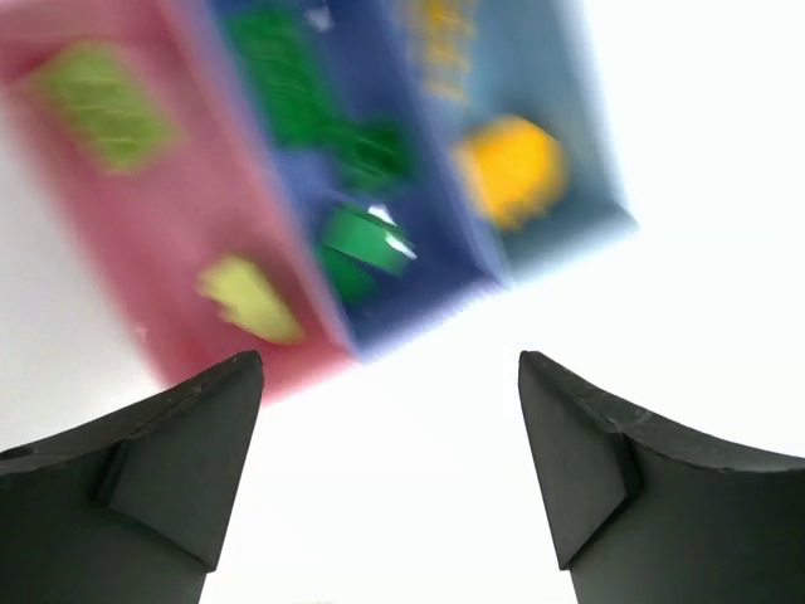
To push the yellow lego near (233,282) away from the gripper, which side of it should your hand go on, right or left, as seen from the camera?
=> right
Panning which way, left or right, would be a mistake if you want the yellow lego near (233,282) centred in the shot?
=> right
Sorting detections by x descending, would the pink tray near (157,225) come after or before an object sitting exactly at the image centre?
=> after
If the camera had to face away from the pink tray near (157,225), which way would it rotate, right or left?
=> right
